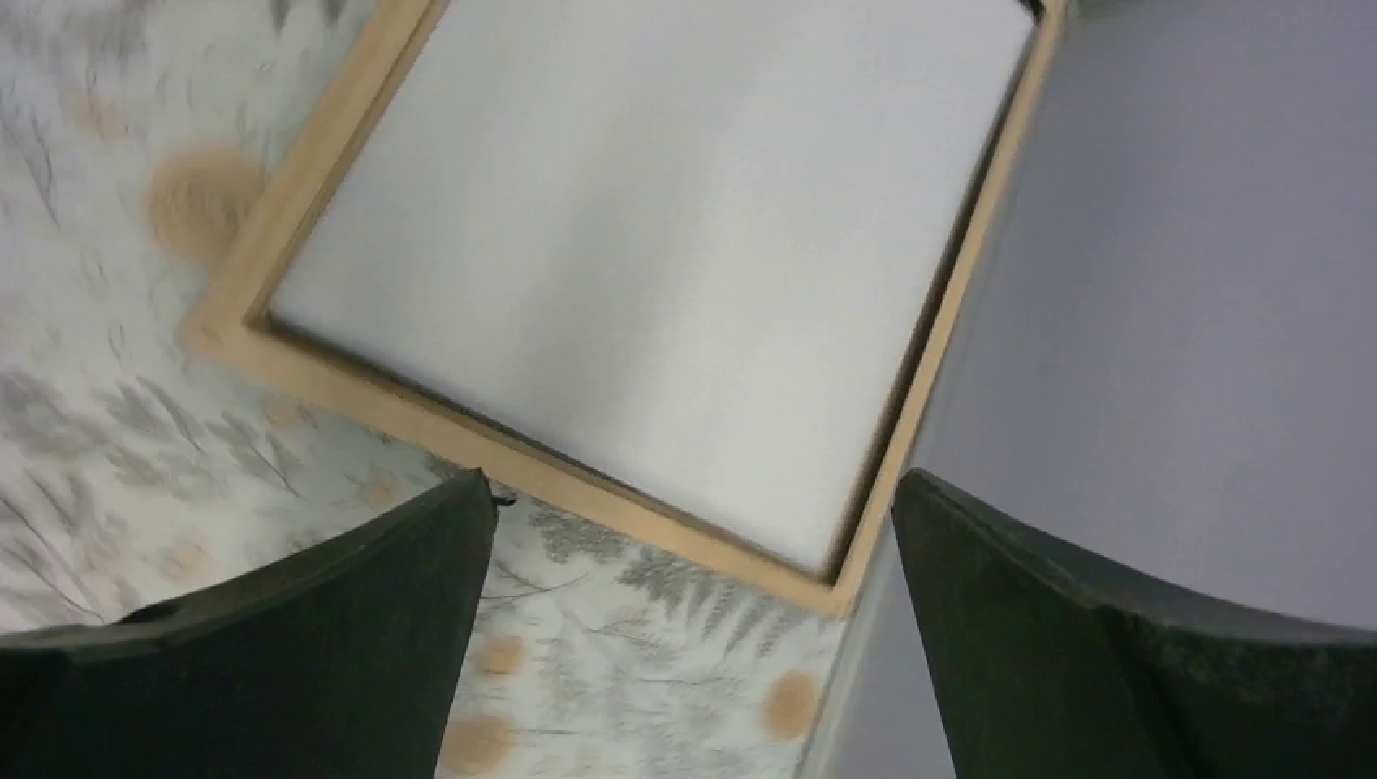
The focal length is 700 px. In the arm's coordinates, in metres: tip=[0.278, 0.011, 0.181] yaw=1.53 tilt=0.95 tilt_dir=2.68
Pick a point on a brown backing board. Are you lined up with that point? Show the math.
Brown backing board: at (231, 333)
Where the gripper would land, going straight down: (495, 428)
Offset right in the image: about -0.094 m
Offset up in the image: about 0.037 m
Image right, in the arm's axes = (cos(yaw), sin(yaw)) = (cos(1.53), sin(1.53)) = (0.041, 0.999)
Image up, in the arm's axes = (-sin(yaw), cos(yaw)) = (-0.999, 0.041)
Move = offset right * image right + offset up * image up = -0.094 * (0.041, 0.999) + 0.037 * (-0.999, 0.041) = (-0.041, -0.092) m
Goal = tip + move = (0.278, 0.011) + (-0.041, -0.092) = (0.237, -0.081) m
Length of the move = sqrt((-0.041)^2 + (-0.092)^2) = 0.101 m
Lined up (within 0.02 m)? 0.101 >= 0.02, so no
